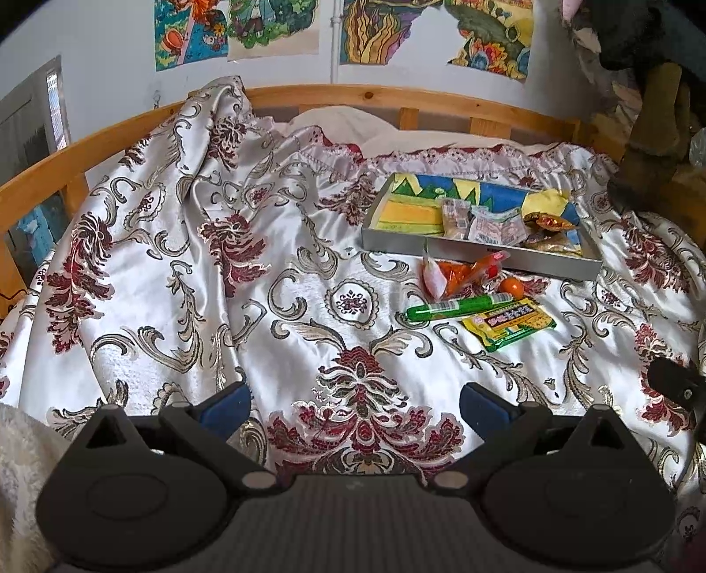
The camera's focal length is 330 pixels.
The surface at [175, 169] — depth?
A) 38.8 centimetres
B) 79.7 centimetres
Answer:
A
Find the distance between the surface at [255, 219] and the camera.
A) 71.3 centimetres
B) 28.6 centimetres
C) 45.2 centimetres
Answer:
C
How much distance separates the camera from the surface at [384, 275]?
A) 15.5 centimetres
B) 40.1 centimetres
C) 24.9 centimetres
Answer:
B
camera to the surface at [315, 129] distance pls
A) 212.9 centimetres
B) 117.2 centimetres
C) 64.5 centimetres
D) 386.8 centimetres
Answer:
C
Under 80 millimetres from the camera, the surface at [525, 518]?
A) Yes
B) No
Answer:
A
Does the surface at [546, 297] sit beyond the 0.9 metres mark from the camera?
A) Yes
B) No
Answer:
B
